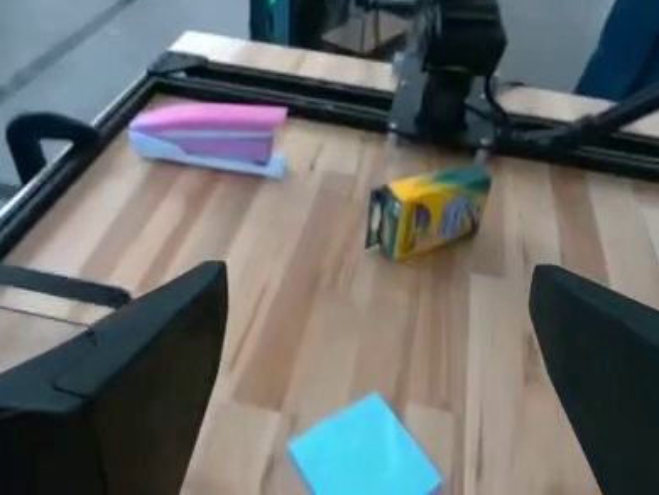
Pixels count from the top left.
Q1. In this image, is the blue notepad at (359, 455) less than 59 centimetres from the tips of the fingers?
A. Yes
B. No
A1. A.

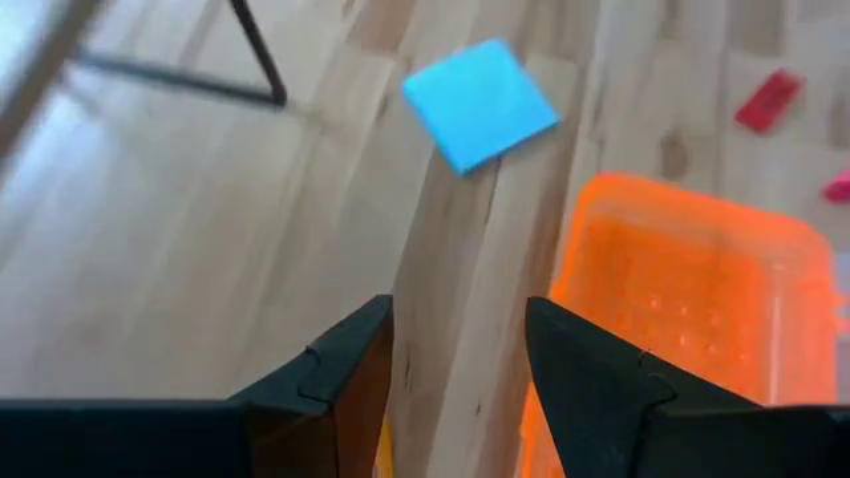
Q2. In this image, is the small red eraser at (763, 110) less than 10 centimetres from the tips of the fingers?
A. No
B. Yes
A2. A.

